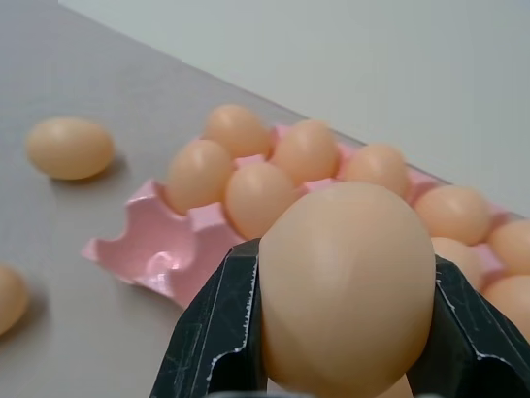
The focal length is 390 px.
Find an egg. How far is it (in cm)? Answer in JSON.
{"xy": [348, 269], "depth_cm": 6.7}
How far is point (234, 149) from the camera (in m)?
0.23
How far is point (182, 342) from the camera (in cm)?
6.3
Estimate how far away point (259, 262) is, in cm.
7.8
